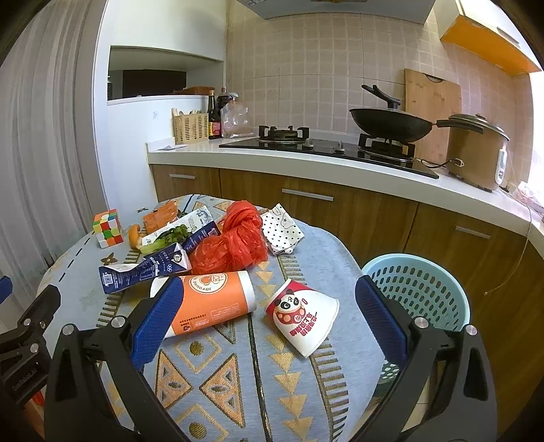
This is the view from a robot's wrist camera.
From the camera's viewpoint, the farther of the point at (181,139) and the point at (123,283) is the point at (181,139).
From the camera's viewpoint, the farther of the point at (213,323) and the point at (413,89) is the point at (413,89).
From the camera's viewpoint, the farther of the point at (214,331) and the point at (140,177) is the point at (140,177).
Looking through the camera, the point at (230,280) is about 22.8 centimeters away.
